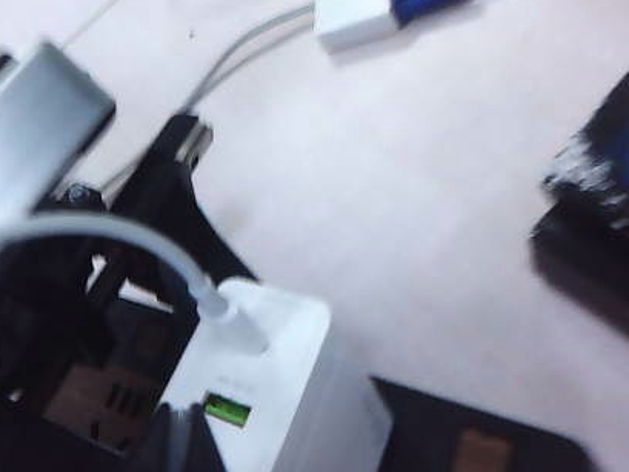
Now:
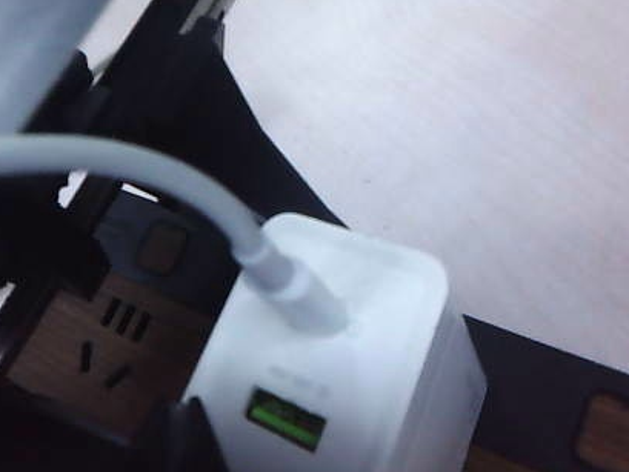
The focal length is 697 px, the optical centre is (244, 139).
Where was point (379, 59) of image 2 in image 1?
[313, 177]
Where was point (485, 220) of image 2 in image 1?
[395, 302]
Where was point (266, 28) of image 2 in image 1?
[227, 156]
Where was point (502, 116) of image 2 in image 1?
[404, 218]
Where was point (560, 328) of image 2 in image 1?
[452, 383]
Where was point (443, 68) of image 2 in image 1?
[361, 183]
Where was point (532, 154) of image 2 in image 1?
[427, 247]
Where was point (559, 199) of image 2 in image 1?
[447, 281]
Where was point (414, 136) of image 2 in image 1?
[341, 238]
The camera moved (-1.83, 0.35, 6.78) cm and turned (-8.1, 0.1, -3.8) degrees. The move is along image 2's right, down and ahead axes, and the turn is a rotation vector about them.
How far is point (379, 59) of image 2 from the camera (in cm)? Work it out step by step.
In image 1: (313, 177)
Lens distortion: small
Without the rotation = (313, 177) rotated by (8.1, -0.1, 3.8) degrees = (312, 83)
Disparity in x = 312 - 379 = -67 px
Pixels from centre = 312 - 244 = 68 px
Depth = (focal length * move right - pixels from centre * move ahead) / disparity = (697 * (-1.83) - 68 * 6.78) / (-67) = (-1275.51 - 461.04) / (-67) = -1736.55 / (-67) = 25.9 cm
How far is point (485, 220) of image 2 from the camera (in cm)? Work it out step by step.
In image 1: (395, 302)
Lens distortion: small
Without the rotation = (395, 302) rotated by (8.1, -0.1, 3.8) degrees = (383, 210)
Disparity in x = 383 - 485 = -102 px
Pixels from centre = 383 - 244 = 139 px
Depth = (focal length * move right - pixels from centre * move ahead) / disparity = (697 * (-1.83) - 139 * 6.78) / (-102) = (-1275.51 - 942.42) / (-102) = -2217.93 / (-102) = 21.7 cm
